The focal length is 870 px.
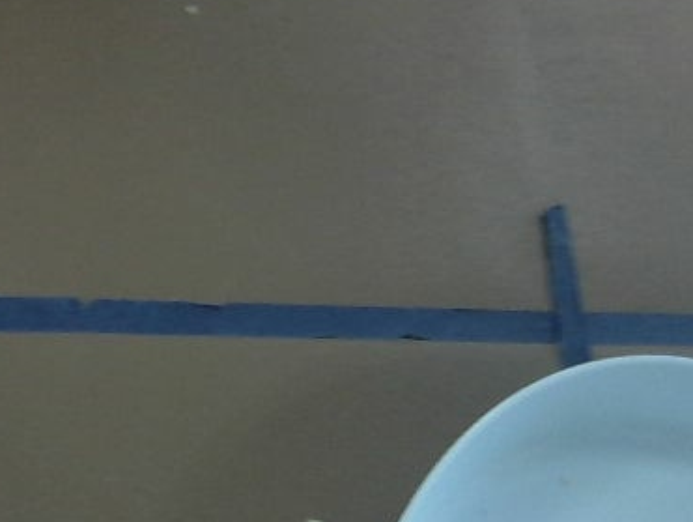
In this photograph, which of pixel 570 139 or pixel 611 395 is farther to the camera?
pixel 570 139

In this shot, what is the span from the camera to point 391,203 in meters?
0.256

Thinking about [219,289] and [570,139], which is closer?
[219,289]

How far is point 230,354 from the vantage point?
8.68 inches

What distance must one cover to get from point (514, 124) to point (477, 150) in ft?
0.058

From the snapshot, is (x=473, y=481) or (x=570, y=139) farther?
(x=570, y=139)

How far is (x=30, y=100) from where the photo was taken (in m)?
0.244

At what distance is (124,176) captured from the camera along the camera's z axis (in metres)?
0.239

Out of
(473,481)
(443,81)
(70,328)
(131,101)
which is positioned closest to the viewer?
(473,481)

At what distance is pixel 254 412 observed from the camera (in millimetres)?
214

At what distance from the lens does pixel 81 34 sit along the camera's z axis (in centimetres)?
25.8

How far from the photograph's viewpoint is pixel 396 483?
214mm

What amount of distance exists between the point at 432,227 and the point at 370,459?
0.074m

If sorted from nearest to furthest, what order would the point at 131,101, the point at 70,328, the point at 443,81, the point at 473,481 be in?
the point at 473,481 → the point at 70,328 → the point at 131,101 → the point at 443,81

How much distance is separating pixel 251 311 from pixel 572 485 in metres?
0.090

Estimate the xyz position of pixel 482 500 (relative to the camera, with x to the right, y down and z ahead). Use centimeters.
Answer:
(3.0, 5.3, 19.3)

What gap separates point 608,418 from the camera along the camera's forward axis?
0.208m

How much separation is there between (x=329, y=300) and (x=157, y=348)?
49 millimetres

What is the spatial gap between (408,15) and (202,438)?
0.159m

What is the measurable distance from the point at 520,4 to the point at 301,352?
15.4 cm

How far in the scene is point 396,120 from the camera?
0.271 meters

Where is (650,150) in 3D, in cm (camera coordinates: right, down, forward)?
(9.7, -3.5, 29.0)

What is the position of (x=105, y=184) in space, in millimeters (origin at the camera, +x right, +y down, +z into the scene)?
(-66, -21, 236)
